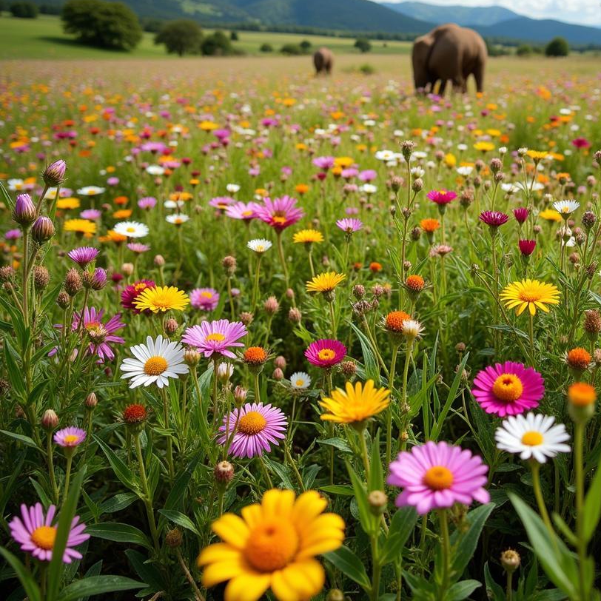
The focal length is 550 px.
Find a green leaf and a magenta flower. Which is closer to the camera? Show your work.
Green leaf: pixel (594, 500), depth ≈ 32.9 cm
Magenta flower: pixel (438, 477), depth ≈ 37.5 cm
Comparison: 32.9 < 37.5
Closer to the camera: green leaf
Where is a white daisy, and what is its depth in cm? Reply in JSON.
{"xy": [532, 437], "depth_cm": 40.9}
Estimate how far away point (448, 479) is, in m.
0.374
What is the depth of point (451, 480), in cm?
37.6
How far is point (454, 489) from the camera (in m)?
0.371
